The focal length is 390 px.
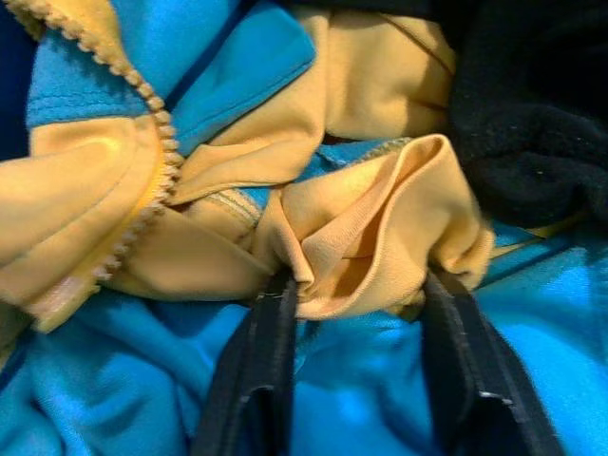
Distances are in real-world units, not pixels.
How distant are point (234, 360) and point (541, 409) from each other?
2.17 inches

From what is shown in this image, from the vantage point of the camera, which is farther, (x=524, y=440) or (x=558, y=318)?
(x=558, y=318)

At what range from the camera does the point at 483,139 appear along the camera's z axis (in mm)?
99

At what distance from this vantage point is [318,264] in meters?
0.09

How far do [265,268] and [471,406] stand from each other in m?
0.06

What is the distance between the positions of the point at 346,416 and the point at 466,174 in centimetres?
6.7

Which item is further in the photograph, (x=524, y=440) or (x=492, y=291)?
(x=492, y=291)

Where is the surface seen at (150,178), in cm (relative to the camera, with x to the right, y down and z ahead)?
(-3.8, -1.2, 9.4)

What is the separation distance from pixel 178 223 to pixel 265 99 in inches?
1.54

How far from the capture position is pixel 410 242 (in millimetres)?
95

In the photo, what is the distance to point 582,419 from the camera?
8.4 centimetres

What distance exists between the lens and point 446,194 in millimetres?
91

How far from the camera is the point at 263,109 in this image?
103 mm

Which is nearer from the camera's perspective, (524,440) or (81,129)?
(524,440)

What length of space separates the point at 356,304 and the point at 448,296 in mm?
21

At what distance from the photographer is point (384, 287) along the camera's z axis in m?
0.09

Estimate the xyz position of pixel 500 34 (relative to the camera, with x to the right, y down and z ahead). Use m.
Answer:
(0.043, -0.043, 0.087)

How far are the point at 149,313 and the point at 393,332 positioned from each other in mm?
64

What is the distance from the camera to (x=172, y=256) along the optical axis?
3.77 inches

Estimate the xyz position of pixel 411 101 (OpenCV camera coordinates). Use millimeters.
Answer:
(28, -34, 104)

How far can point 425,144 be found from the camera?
0.09 m
